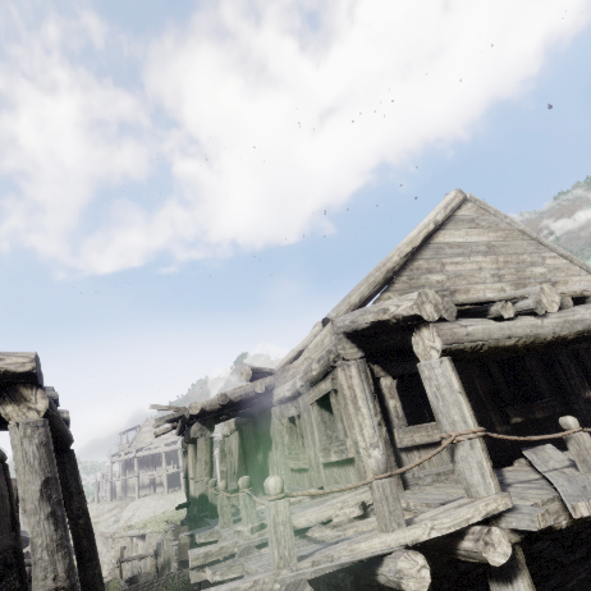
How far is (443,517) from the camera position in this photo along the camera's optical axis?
3919mm

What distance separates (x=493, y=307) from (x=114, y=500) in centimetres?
5107

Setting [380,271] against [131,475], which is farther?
[131,475]

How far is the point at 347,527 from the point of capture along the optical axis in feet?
17.3

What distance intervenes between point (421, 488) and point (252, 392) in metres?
5.70

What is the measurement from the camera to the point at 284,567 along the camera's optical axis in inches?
134

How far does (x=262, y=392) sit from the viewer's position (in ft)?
35.8

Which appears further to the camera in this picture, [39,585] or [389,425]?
[389,425]

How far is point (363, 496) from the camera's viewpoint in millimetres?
5854

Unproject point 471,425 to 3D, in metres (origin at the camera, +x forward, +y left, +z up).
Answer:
(4.70, -2.05, -1.53)

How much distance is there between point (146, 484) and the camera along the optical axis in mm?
45384

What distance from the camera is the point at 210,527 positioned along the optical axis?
275 inches

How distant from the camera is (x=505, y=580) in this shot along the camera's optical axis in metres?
3.95

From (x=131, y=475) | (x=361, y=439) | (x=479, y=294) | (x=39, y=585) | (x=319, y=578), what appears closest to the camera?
(x=319, y=578)

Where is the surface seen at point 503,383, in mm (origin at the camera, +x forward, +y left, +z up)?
(7947, -4029, -1735)

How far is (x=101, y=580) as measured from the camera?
7.90 m

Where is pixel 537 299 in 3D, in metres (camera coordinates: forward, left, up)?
(6.06, -3.50, -0.10)

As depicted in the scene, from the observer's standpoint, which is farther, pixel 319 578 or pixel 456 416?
pixel 456 416

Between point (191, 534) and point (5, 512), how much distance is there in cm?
776

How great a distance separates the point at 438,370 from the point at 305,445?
5.15 metres

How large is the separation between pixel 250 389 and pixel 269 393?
2.03 feet

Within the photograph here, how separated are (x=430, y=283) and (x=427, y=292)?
3720mm

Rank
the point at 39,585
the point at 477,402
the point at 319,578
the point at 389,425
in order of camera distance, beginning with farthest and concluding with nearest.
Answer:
1. the point at 477,402
2. the point at 389,425
3. the point at 39,585
4. the point at 319,578
